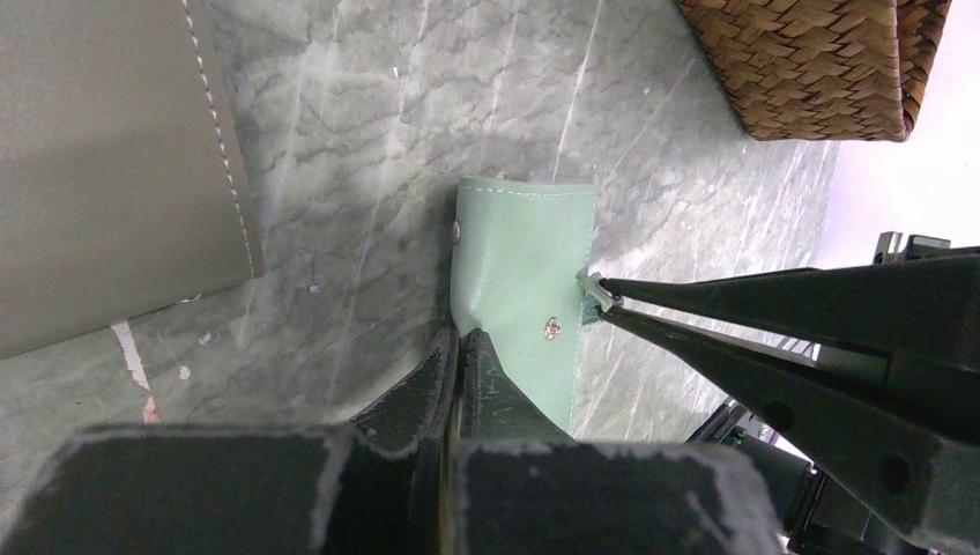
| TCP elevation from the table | 2.3 cm. |
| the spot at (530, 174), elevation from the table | 0.0 cm. |
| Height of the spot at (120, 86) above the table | 2.3 cm. |
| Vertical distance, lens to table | 12.5 cm. |
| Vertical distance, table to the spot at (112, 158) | 2.1 cm. |
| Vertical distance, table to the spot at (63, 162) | 2.1 cm. |
